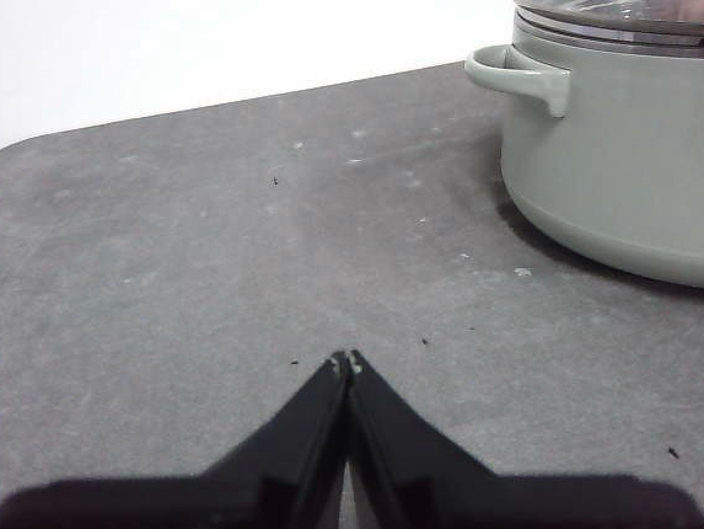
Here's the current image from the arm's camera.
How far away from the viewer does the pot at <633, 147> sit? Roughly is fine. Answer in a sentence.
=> The pot at <633, 147> is at a depth of 28 cm.
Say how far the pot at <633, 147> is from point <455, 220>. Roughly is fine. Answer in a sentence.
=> The pot at <633, 147> and point <455, 220> sit about 16 cm from each other.
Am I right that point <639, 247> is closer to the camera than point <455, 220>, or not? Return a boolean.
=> true
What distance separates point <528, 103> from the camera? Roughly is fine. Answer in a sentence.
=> The distance between the lens and point <528, 103> is 32 cm.
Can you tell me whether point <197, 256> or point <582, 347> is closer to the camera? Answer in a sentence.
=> Of point <197, 256> and point <582, 347>, the lower depth value goes to point <582, 347>.
